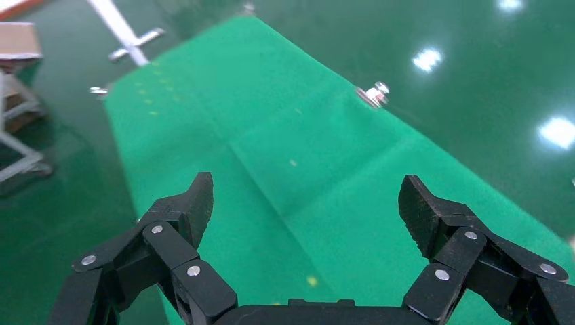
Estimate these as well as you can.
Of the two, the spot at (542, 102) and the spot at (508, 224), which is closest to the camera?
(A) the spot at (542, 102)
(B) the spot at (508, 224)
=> (B)
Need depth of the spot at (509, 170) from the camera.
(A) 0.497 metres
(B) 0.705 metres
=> (A)
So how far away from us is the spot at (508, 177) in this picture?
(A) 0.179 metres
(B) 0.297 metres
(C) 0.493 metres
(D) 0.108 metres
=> (C)
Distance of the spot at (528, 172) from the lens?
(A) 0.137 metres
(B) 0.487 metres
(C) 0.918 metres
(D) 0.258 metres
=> (B)
